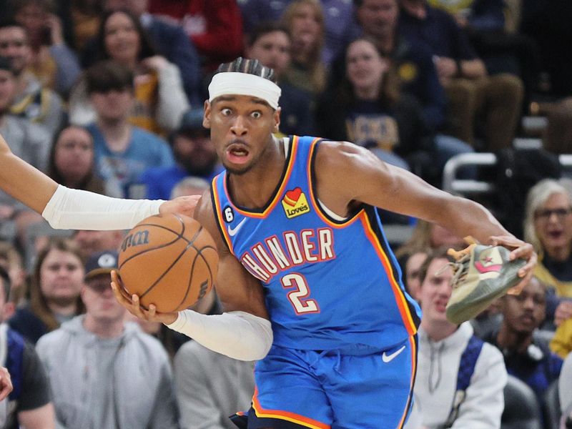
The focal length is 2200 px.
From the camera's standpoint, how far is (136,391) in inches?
458

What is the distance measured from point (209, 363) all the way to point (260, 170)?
3058 mm

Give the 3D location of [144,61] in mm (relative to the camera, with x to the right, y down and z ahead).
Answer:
(-1074, -1155, 16625)

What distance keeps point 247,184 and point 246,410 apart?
9.89 ft

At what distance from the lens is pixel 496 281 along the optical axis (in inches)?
305

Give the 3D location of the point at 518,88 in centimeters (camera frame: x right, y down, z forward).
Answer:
(197, -107, 1861)

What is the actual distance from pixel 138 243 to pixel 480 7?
1291 centimetres

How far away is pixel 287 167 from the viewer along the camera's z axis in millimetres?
8828

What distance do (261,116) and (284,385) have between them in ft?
3.64

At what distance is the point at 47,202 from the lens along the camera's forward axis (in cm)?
921

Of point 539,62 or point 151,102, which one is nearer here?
point 151,102

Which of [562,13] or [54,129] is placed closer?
[54,129]

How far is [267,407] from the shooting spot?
892cm

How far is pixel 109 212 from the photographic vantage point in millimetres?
9289

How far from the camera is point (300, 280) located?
29.0 feet

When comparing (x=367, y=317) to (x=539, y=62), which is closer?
(x=367, y=317)

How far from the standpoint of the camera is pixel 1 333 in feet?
35.1

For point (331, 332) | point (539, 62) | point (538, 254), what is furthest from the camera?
point (539, 62)

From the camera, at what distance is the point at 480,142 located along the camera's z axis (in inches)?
746

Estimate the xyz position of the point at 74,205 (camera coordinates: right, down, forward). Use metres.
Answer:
(-0.89, -0.04, 9.24)

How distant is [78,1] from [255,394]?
9076mm

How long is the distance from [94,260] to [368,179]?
3931 mm

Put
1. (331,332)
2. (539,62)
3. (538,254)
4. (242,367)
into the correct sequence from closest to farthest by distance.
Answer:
(331,332) → (242,367) → (538,254) → (539,62)
